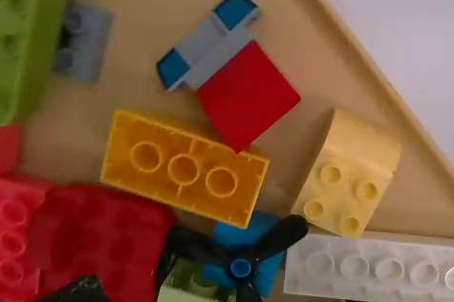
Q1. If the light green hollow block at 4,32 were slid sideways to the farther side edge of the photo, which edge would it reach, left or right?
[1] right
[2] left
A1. 1

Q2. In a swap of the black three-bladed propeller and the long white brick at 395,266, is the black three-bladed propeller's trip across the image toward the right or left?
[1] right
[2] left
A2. 1

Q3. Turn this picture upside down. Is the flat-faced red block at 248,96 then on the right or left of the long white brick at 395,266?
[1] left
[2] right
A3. 2

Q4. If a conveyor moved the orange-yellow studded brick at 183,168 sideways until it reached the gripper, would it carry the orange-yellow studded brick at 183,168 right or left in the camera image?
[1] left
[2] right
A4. 2

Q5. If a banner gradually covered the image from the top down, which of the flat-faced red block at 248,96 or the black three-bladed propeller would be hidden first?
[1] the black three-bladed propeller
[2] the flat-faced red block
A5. 2

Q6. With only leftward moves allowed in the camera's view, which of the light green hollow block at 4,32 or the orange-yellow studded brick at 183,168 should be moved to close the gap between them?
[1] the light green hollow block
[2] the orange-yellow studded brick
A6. 2

